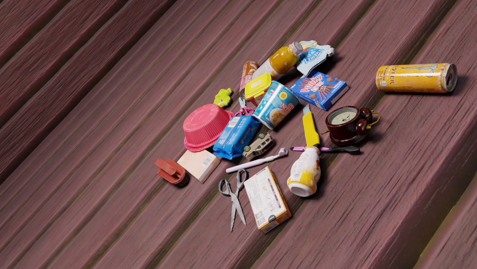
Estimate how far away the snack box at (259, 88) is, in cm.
101.7
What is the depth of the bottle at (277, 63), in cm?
102.9
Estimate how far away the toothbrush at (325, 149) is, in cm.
78.2
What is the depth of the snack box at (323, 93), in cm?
91.9
